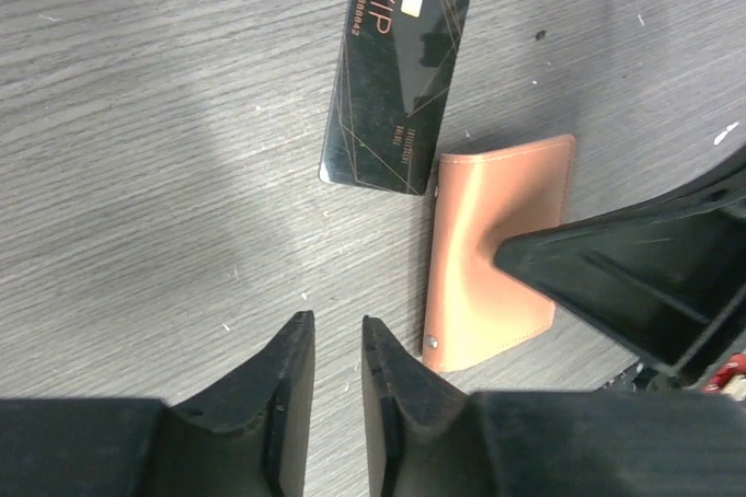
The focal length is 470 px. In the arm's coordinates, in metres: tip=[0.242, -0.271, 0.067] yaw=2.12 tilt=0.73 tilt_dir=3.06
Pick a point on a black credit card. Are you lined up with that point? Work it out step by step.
Black credit card: pixel (400, 44)
Going straight down, the gripper lands at: (275, 274)
Offset right in the image ≈ 0.054 m
Offset up in the image ≈ 0.090 m
Image right, in the arm's axes = (cos(yaw), sin(yaw)) = (cos(2.12), sin(2.12)) = (-0.522, 0.853)
Image up, in the arm's axes = (-sin(yaw), cos(yaw)) = (-0.853, -0.522)
Move = offset right * image right + offset up * image up = 0.054 * (-0.522, 0.853) + 0.090 * (-0.853, -0.522) = (-0.105, -0.001) m
Target = tip + move = (0.242, -0.271) + (-0.105, -0.001) = (0.137, -0.272) m
Distance to move = sqrt((-0.105)^2 + (-0.001)^2) = 0.105 m
Lined up (within 0.02 m)? 0.105 >= 0.02, so no
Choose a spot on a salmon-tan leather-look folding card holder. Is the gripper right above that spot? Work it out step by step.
Salmon-tan leather-look folding card holder: pixel (503, 185)
Going straight down, the gripper lands at: (275, 274)
Offset right in the image ≈ 0.096 m
Offset up in the image ≈ 0.034 m
Image right, in the arm's axes = (cos(yaw), sin(yaw)) = (cos(2.12), sin(2.12)) = (-0.522, 0.853)
Image up, in the arm's axes = (-sin(yaw), cos(yaw)) = (-0.853, -0.522)
Move = offset right * image right + offset up * image up = 0.096 * (-0.522, 0.853) + 0.034 * (-0.853, -0.522) = (-0.079, 0.064) m
Target = tip + move = (0.242, -0.271) + (-0.079, 0.064) = (0.163, -0.207) m
Distance to move = sqrt((-0.079)^2 + 0.064^2) = 0.102 m
Lined up (within 0.02 m)? 0.102 >= 0.02, so no
